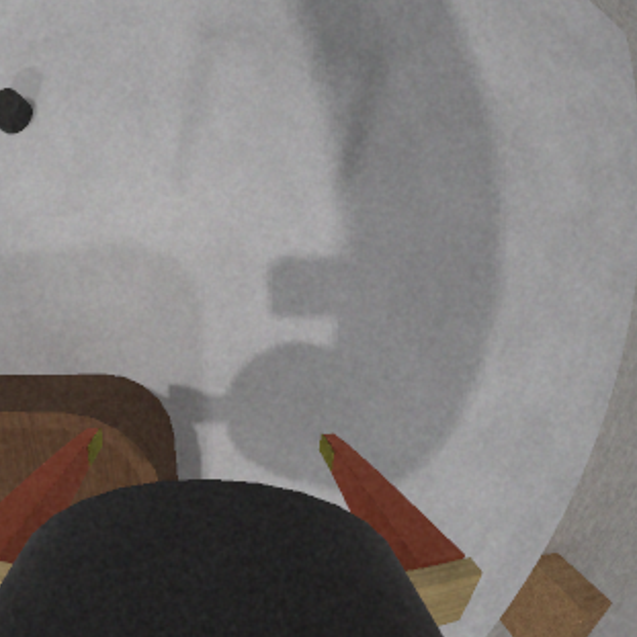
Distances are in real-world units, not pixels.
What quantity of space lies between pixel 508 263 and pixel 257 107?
186 millimetres

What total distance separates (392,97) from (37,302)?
0.239 m

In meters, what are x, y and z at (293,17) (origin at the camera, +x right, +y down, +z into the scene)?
(-0.004, -0.183, 0.195)

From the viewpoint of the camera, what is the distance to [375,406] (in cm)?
23.5

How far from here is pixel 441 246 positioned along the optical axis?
234mm

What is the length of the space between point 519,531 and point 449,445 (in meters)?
0.145

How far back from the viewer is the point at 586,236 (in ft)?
0.892

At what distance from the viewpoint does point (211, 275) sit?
0.658 feet

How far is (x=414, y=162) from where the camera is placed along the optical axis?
22.4 centimetres

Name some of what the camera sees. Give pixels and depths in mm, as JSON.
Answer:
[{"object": "cap", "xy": [9, 111], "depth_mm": 142}]

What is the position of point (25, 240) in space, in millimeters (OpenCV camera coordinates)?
(-156, -45, 170)

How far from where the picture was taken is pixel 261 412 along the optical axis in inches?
8.52

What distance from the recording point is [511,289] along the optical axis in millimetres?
253

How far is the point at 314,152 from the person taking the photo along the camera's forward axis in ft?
0.680

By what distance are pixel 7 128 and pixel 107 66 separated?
0.219 ft
